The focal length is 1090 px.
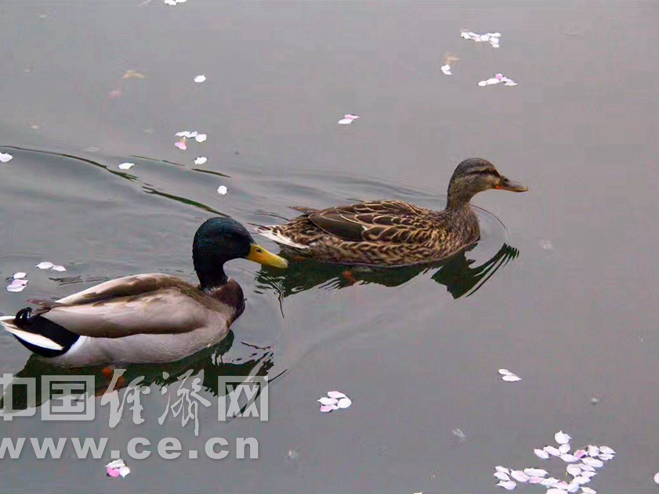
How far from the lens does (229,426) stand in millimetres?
7077

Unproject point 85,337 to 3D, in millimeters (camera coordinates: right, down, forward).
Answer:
(-1660, 619, 7403)

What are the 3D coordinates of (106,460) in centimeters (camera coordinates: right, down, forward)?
(-138, 132, 671)

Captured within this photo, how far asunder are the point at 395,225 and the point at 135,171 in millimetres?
2483

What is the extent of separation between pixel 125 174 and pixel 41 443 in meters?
3.54

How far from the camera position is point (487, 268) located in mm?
9254

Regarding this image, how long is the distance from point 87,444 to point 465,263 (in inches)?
152

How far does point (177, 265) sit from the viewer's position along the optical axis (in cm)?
891

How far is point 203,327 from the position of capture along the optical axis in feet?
25.7

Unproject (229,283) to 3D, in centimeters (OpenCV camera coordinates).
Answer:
(-76, 28, 829)

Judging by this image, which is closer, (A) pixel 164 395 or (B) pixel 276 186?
(A) pixel 164 395

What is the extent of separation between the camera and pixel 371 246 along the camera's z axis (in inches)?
354

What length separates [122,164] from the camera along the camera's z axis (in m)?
9.87

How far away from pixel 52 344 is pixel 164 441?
3.56 feet

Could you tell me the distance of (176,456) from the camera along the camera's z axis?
6.78m

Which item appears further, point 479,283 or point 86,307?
point 479,283

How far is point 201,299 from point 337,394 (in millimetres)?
1308

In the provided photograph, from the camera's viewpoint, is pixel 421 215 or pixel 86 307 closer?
pixel 86 307

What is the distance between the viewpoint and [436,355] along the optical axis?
314 inches

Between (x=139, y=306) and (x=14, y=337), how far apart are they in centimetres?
101

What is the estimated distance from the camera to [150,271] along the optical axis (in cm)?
877
